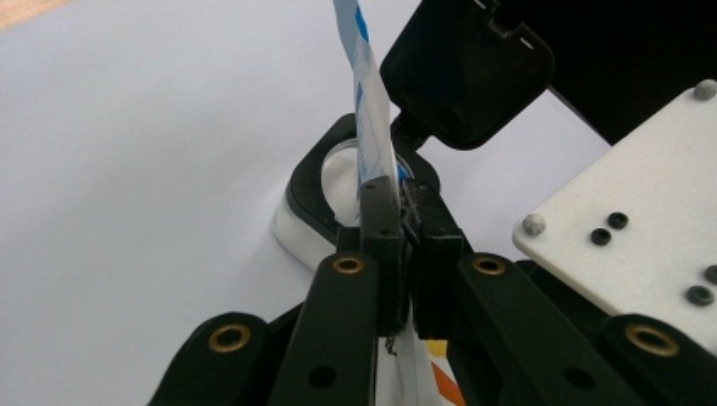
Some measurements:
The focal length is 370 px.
> What is the depth value of the spot at (63, 93) in centimeters?
24.1
> Camera distance of the spot at (587, 347) in centimeters?
5.1
> depth check: the spot at (295, 36) vs the spot at (134, 164), which is farther
spot at (295, 36)
> Between the spot at (699, 149) and the spot at (421, 61), what's closest to the camera?
spot at (699, 149)
